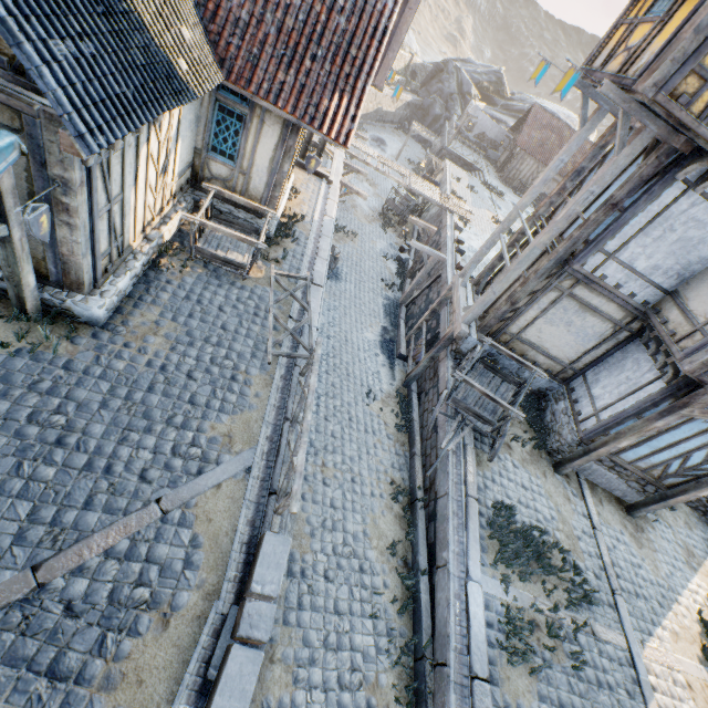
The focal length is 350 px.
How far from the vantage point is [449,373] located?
410 inches

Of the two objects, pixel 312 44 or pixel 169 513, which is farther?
pixel 312 44

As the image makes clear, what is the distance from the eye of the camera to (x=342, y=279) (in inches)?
675

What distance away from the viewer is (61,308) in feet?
20.2

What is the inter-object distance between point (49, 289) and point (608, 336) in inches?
506

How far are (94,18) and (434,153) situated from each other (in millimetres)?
33665

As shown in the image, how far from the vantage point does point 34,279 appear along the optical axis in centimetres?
571

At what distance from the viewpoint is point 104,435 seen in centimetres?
548

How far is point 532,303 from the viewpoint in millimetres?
9531

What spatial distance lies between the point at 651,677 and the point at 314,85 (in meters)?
14.6

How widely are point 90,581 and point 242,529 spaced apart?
1.90 metres

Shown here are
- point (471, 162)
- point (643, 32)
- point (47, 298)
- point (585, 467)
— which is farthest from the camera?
point (471, 162)

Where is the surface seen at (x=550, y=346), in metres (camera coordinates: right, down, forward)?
(5.75, -0.21, 10.36)

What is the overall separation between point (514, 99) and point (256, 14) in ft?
179

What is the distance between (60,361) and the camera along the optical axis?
5.87m

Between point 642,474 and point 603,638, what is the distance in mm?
4491

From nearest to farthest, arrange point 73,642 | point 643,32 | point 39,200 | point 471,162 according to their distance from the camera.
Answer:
point 73,642 → point 39,200 → point 643,32 → point 471,162

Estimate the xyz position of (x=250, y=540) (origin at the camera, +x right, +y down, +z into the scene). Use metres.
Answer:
(-1.59, 2.87, 5.45)

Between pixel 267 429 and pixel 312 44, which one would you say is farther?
pixel 312 44

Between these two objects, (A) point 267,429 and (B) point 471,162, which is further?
(B) point 471,162

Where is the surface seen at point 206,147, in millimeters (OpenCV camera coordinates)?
(-3820, -5336, 9156)

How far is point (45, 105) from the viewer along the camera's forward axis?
436 centimetres

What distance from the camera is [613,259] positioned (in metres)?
8.40
